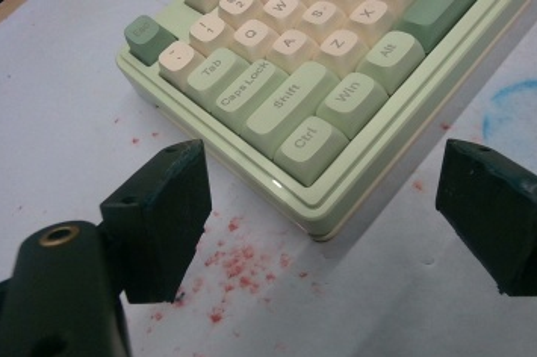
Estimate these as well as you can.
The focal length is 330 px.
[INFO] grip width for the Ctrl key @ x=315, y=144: 2.2 centimeters.
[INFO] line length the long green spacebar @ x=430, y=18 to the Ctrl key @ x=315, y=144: 6.7 centimeters.
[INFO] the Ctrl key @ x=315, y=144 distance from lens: 11.2 centimeters.
